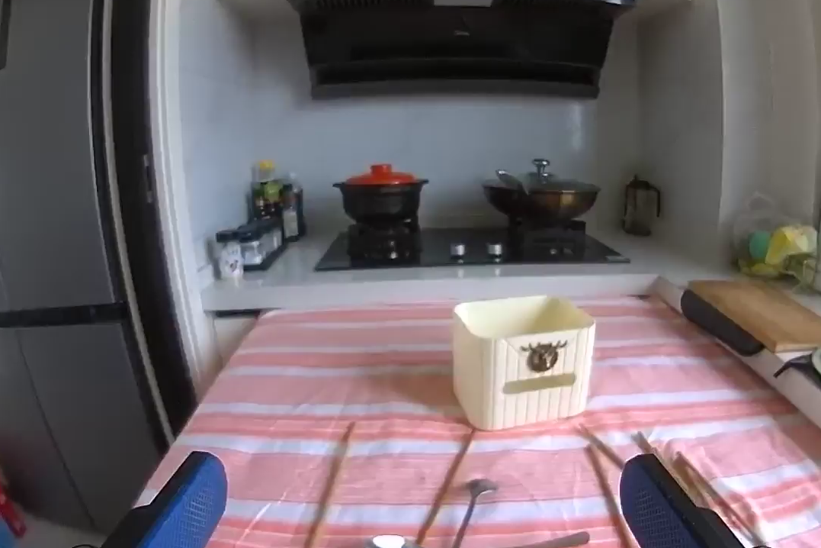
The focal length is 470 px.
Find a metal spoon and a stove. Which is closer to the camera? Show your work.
Metal spoon: at (477, 487), depth ≈ 46.7 cm
Stove: at (363, 246), depth ≈ 118.0 cm
Comparison: 46.7 < 118.0
Closer to the camera: metal spoon
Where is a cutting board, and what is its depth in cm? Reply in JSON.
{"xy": [765, 311], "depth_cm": 68.9}
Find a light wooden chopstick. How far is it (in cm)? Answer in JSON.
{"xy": [329, 491], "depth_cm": 47.3}
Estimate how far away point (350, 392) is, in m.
0.660
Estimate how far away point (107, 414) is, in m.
1.014
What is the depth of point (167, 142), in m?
0.789
